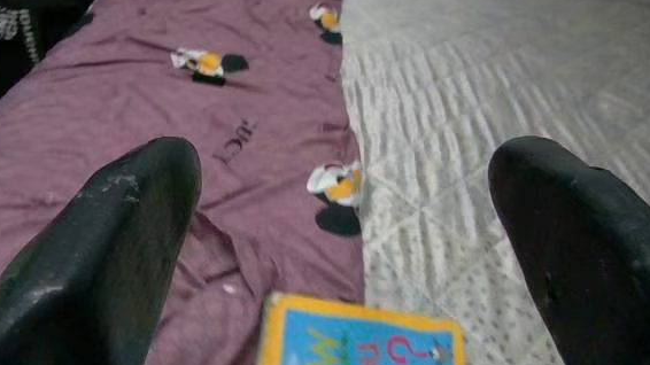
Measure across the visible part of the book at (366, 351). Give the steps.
True span ≈ 18.6 cm
Edges: (260, 351), (464, 351)
Span in pixels = 464 − 260 = 204 px
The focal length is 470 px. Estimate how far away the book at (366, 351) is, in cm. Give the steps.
Depth = focal length × true span / span in pixels = 470 × 18.6 / 204 = 42.9 cm
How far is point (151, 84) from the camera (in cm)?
70.5
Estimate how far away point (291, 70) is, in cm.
78.8
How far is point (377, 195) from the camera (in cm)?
60.8
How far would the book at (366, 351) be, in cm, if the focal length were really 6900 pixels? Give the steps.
Depth = focal length × true span / span in pixels = 6900 × 18.6 / 204 = 629.1 cm
